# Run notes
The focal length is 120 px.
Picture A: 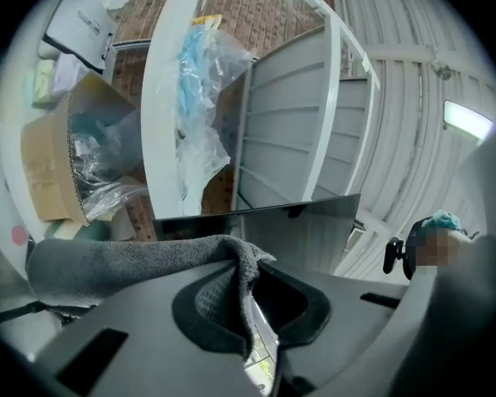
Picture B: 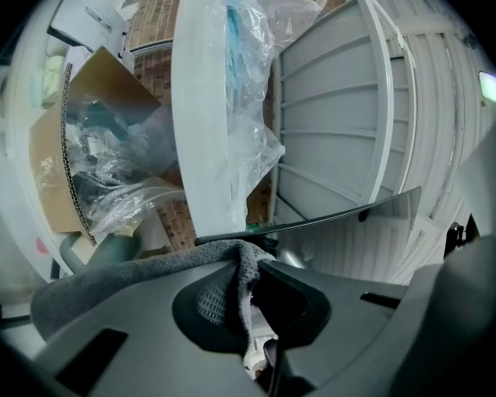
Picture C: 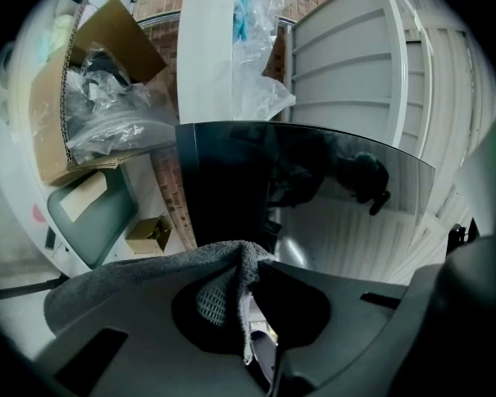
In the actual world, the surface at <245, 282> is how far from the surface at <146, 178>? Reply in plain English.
The real-world distance between the surface at <245, 282> and the surface at <146, 178> is approximately 830 mm.
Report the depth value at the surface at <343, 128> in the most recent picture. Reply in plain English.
The camera sees the surface at <343, 128> in the most recent picture at a depth of 347 mm.
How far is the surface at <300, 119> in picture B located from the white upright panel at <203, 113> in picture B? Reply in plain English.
A straight line from the surface at <300, 119> in picture B to the white upright panel at <203, 113> in picture B would be 611 mm long.
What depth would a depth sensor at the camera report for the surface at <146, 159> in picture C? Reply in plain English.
The surface at <146, 159> in picture C has a depth from the camera of 626 mm.
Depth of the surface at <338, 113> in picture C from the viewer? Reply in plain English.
Measured from the camera, the surface at <338, 113> in picture C is 348 mm away.
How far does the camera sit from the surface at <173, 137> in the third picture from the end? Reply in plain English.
The camera depth at the surface at <173, 137> in the third picture from the end is 175 mm.
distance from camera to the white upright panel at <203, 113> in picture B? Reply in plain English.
The white upright panel at <203, 113> in picture B is at a depth of 101 mm.
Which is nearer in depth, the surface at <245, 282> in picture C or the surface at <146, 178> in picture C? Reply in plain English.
For the surface at <245, 282> in picture C versus the surface at <146, 178> in picture C, closer to the camera is the surface at <245, 282> in picture C.
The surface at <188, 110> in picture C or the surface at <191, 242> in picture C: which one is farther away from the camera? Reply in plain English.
Measured from the camera, the farther of the surface at <188, 110> in picture C and the surface at <191, 242> in picture C is the surface at <191, 242> in picture C.
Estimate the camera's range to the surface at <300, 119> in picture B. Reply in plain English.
The distance from the camera to the surface at <300, 119> in picture B is 530 mm.
